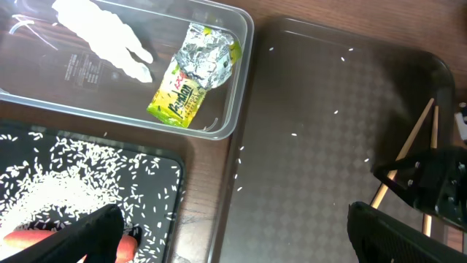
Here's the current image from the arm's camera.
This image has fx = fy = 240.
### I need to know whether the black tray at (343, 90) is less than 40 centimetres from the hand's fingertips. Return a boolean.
true

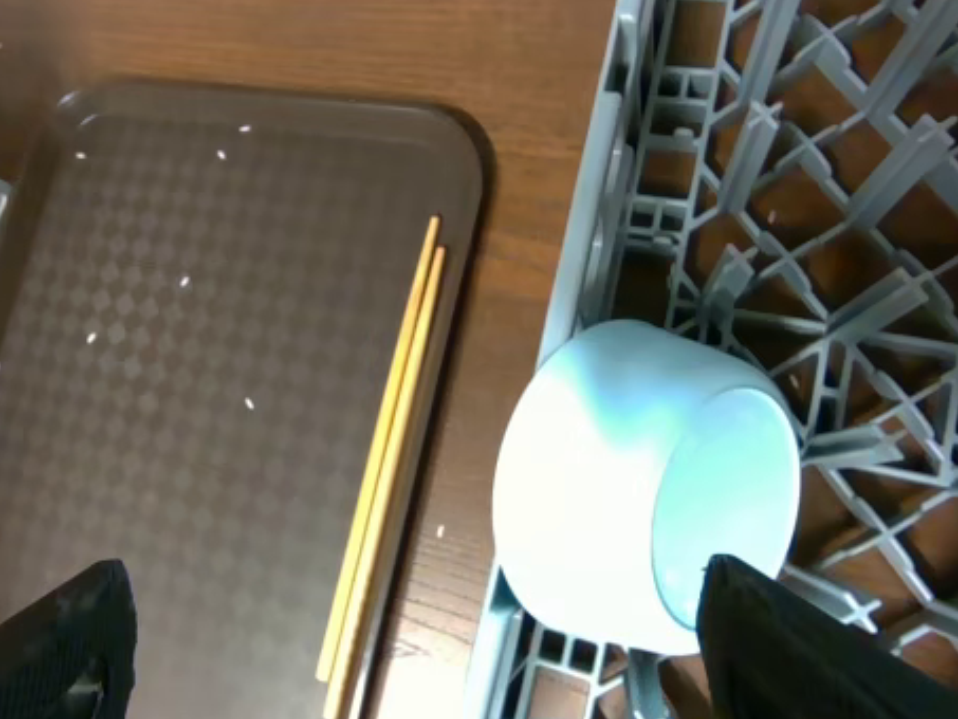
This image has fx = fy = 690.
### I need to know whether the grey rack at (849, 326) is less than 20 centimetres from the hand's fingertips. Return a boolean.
false

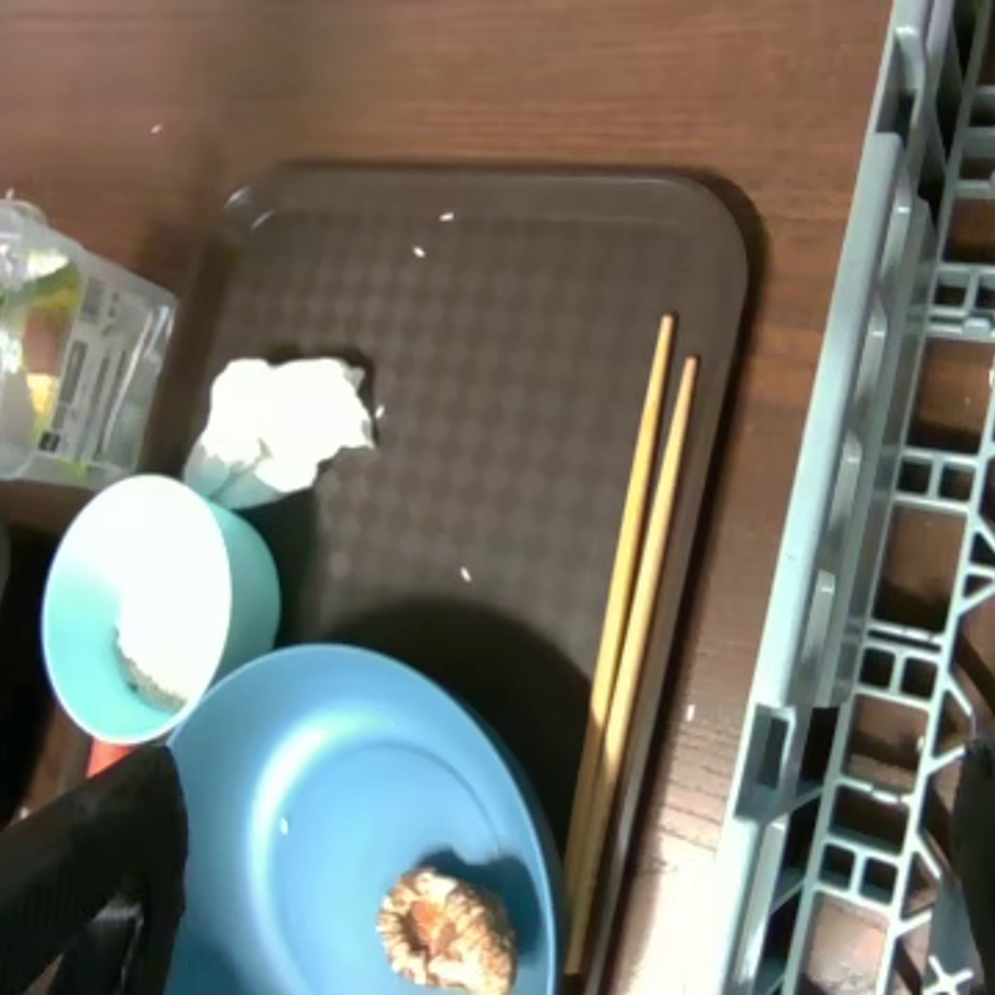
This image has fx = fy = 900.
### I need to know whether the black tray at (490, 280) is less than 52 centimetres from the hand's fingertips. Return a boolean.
true

